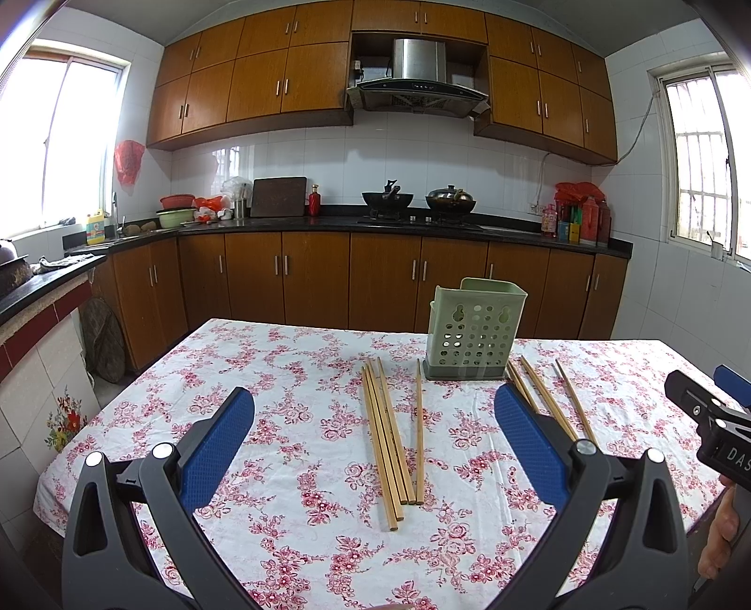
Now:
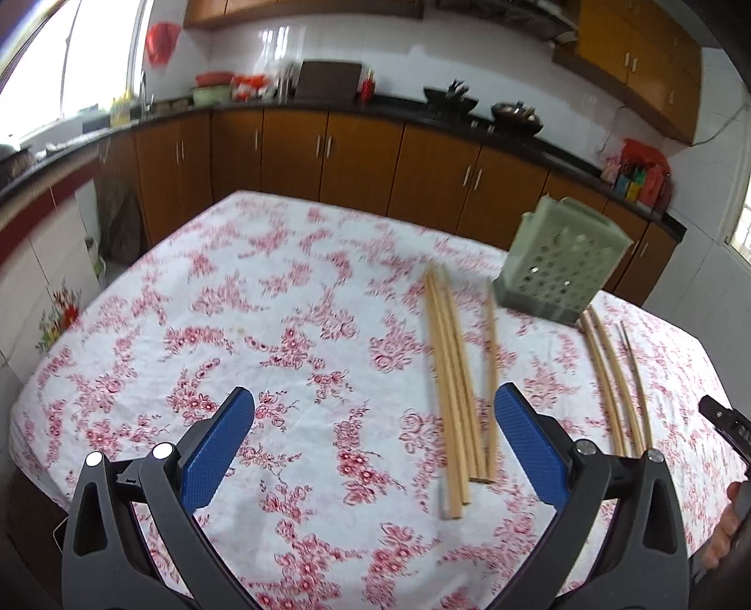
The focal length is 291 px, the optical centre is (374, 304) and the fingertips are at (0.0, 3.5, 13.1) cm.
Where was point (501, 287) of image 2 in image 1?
[427, 365]
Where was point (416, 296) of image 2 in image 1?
[356, 386]
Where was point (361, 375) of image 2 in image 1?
[315, 444]
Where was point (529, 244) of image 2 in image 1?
[436, 325]
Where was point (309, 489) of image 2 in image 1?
[282, 517]
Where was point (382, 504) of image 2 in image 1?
[336, 523]
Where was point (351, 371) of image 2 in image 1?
[308, 442]
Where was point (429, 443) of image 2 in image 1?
[368, 482]
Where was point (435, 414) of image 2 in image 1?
[372, 463]
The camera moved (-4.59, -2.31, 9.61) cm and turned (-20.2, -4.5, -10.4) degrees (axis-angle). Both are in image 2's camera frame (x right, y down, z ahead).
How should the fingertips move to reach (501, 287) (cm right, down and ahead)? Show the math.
Same point in image 1: (427, 365)
Lens distortion: too large to triangulate
Depth ≈ 32.7 cm
Right of the camera ≈ 15.3 cm
Down from the camera ≈ -2.1 cm
From the fingertips = (right, down, depth) − fingertips = (15.3, -2.1, 32.7) − (0.0, 3.5, 13.1) = (15.3, -5.6, 19.6) cm
Between the fingers? no
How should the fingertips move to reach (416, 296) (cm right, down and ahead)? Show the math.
Same point in image 1: (356, 386)
Lens distortion: small
Corrected for the turn = (356, 386) rotated by (20.2, 4.5, 10.4) degrees = (374, 279)
Shift in x = 374 − 416 = -42 px
Pixels from centre = 374 − 374 = 0 px
Depth = (focal length × move right − pixels from centre × move ahead) ÷ shift = (291 × (-4.59) − 0 × 9.61) ÷ (-42) = (-1335.69 − 0) ÷ (-42) = -1335.69 ÷ (-42) = 31.8 cm
Right of the camera = (x − centre x) × depth ÷ focal length = (416 − 374) × 31.8 ÷ 291 = 4.6 cm
Down from the camera = (y − centre y) × depth ÷ focal length = (296 − 304) × 31.8 ÷ 291 = -0.9 cm
From the fingertips = (right, down, depth) − fingertips = (4.6, -0.9, 31.8) − (0.0, 3.5, 13.1) = (4.6, -4.4, 18.7) cm
Between the fingers? no
